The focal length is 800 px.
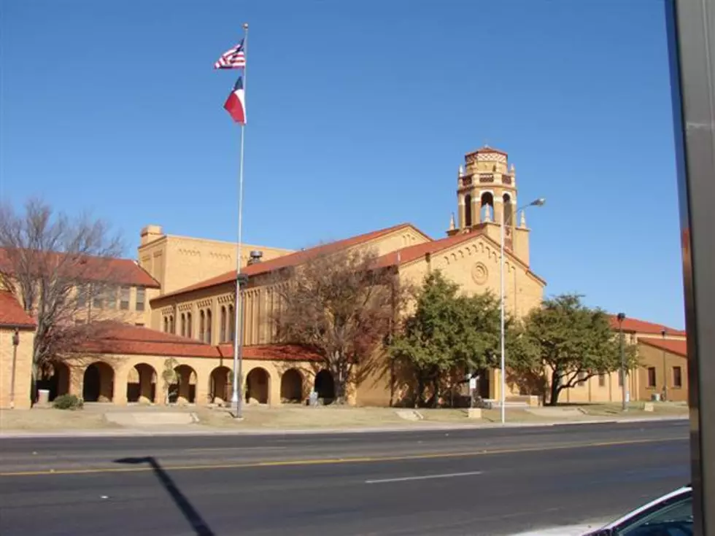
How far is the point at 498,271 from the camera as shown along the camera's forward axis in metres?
59.2

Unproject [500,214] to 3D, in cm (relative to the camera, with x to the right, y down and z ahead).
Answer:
(1203, -455, 6788)

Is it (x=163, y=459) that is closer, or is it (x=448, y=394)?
(x=163, y=459)

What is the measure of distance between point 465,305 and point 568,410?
31.4 feet

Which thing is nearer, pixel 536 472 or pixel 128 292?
pixel 536 472

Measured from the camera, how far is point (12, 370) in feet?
123

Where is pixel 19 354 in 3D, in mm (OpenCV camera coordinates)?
(-15958, 4063, 37969)

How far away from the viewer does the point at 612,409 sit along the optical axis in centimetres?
5588

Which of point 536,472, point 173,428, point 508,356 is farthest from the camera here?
point 508,356

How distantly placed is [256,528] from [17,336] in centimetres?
3146

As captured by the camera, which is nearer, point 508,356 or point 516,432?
point 516,432

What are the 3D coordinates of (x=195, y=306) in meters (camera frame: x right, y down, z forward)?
(-14.50, 3.45, 71.88)

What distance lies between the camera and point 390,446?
23.8 meters

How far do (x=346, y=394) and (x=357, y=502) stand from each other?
42.1 m

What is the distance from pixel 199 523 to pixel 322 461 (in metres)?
8.10

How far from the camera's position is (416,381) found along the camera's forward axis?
5444cm

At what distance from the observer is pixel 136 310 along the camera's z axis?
3036 inches

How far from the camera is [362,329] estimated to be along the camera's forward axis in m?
52.2

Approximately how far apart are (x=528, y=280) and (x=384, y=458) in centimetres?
4384

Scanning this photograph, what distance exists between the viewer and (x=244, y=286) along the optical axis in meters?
63.8

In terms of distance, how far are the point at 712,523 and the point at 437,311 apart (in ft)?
161

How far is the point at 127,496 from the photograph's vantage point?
12.5 metres

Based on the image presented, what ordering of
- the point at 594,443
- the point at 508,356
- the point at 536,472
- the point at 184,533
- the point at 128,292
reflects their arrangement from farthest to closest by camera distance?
the point at 128,292 → the point at 508,356 → the point at 594,443 → the point at 536,472 → the point at 184,533
